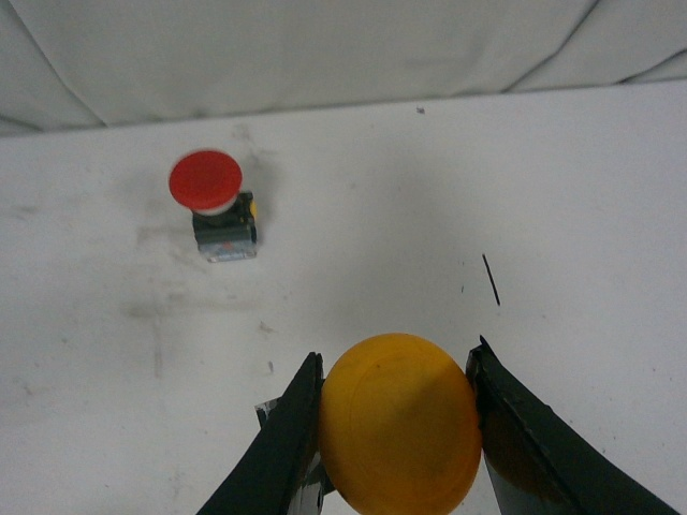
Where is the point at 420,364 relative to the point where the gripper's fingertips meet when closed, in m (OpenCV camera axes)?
(0.008, -0.002, -0.012)

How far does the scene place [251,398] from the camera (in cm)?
25.0

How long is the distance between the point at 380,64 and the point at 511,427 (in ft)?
0.920

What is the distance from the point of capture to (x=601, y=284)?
0.296m

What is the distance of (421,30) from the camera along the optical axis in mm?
274

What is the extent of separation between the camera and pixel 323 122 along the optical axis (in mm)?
334

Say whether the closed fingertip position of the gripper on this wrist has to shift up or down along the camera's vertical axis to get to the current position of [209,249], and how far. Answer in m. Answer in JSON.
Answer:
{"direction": "up", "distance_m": 0.031}

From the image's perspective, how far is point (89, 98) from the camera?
28.5cm

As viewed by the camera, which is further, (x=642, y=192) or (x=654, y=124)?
(x=654, y=124)

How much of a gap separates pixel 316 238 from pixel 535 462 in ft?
0.782

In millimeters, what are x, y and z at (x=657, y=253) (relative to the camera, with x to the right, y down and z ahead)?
(229, -7, 310)

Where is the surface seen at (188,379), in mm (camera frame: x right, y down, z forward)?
(-92, 69, 252)

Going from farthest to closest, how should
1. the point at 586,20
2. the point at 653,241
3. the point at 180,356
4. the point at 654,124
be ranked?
the point at 654,124 > the point at 653,241 > the point at 586,20 > the point at 180,356

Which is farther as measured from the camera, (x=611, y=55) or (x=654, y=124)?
(x=654, y=124)

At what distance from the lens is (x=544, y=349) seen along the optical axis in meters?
0.274

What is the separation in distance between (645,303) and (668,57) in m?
0.207

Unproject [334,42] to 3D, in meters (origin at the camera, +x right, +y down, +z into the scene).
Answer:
(-0.006, -0.140, 0.270)

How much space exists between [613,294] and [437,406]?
0.269 meters

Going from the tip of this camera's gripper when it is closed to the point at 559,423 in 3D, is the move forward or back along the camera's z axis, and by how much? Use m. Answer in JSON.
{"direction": "back", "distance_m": 0.029}

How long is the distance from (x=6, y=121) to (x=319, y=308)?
0.845ft

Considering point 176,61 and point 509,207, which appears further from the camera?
point 509,207

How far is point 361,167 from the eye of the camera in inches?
12.63

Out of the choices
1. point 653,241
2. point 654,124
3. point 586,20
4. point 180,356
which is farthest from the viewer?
point 654,124

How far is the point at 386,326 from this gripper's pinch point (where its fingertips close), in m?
0.175

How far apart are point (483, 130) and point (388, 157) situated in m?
0.085

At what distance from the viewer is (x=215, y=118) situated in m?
0.326

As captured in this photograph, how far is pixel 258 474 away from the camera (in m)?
0.067
